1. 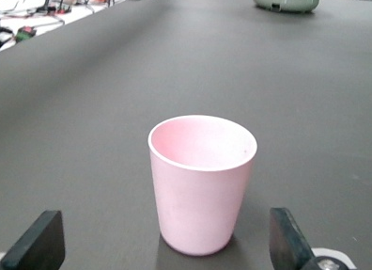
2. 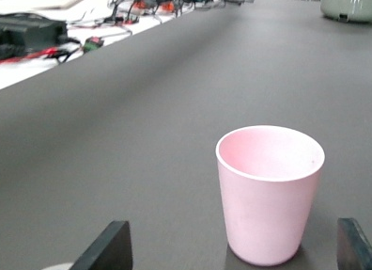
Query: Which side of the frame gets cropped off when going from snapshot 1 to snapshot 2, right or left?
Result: Right.
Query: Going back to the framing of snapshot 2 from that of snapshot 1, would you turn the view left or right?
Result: Left.
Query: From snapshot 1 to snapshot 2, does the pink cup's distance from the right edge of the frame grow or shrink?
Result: Shrink.
